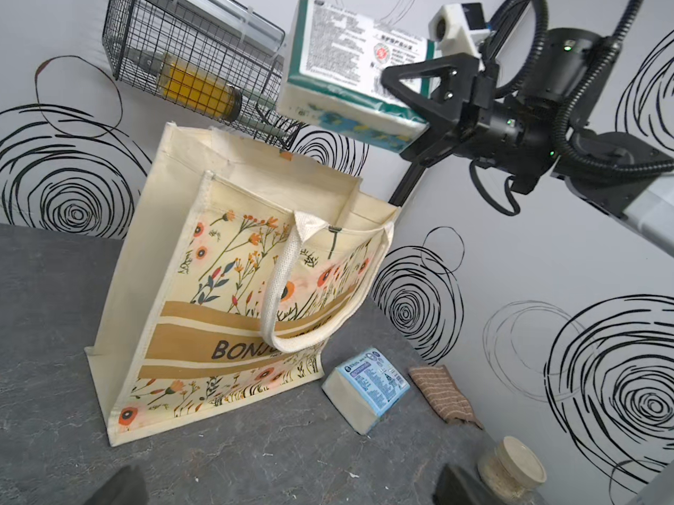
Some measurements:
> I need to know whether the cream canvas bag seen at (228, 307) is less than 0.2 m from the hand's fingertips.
Nope.
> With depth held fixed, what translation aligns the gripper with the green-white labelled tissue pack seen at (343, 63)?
Right 0.046 m, then up 0.103 m.
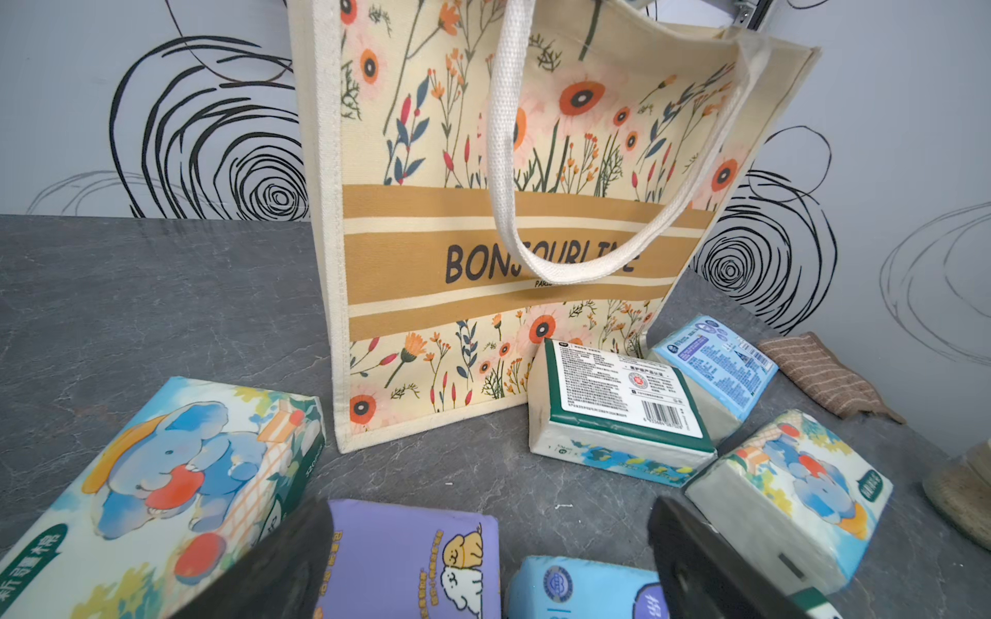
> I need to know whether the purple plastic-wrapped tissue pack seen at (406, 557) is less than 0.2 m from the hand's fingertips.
Yep.
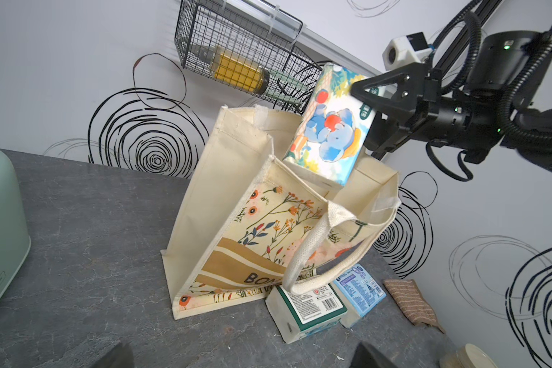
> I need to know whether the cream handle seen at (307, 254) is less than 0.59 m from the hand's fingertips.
Yep.
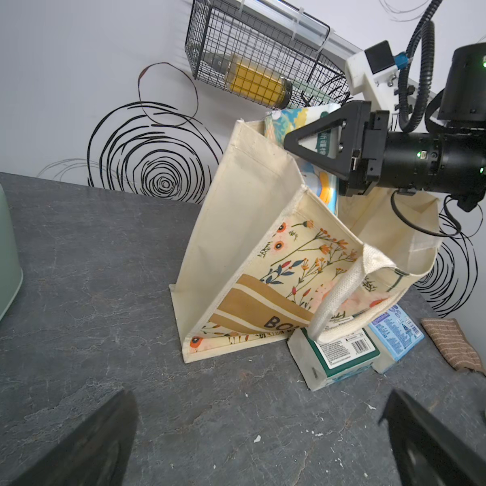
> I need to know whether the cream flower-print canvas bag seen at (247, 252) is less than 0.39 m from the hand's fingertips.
Yep.
